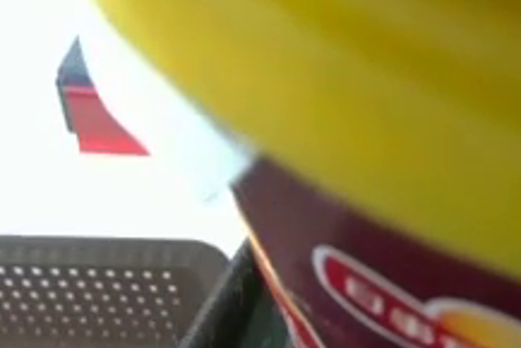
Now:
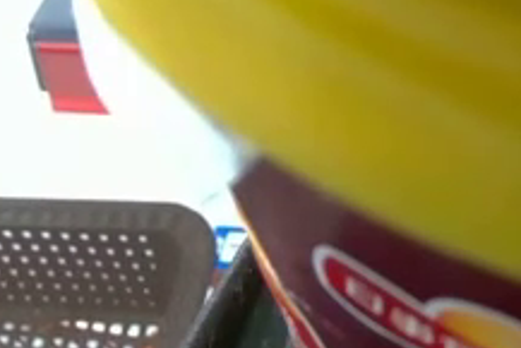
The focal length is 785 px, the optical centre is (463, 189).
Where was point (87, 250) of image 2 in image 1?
[112, 286]
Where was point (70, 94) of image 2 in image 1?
[99, 136]
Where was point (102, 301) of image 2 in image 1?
[126, 334]
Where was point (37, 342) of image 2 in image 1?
out of view
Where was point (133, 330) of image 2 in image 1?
out of view
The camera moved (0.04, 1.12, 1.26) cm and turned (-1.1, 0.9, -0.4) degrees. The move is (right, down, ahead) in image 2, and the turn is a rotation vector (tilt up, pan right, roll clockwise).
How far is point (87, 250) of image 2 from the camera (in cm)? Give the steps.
Match in image 1: (112, 286)
Lens distortion: small
With the camera's turn undone = (112, 286) rotated by (1.1, -0.9, 0.4) degrees = (97, 269)
Disparity in y = 269 - 250 = 19 px
Pixels from centre = 269 - 189 = 80 px
Depth = (focal length · move down - pixels from centre · move ahead) / disparity = (785 · 1.12 - 80 · 1.26) / 19 = (879.2 - 100.8) / 19 = 778.4 / 19 = 41.0 cm
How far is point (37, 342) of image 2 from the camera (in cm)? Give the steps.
Match in image 1: out of view, so can't triangulate
Depth by eye ≈ 44.8 cm
